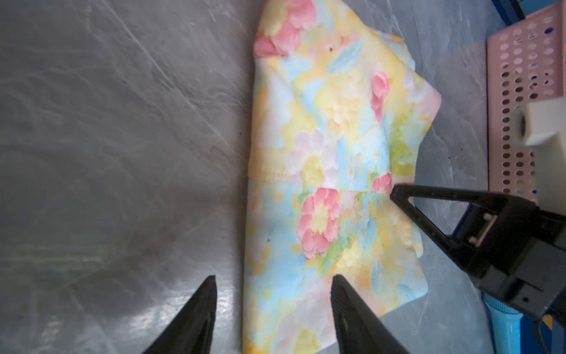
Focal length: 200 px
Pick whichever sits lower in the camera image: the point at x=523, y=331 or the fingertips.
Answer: the point at x=523, y=331
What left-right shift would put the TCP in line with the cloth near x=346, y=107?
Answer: 4.9 centimetres to the right
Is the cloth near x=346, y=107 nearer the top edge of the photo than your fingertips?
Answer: yes
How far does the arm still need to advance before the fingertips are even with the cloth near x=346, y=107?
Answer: 8.3 centimetres
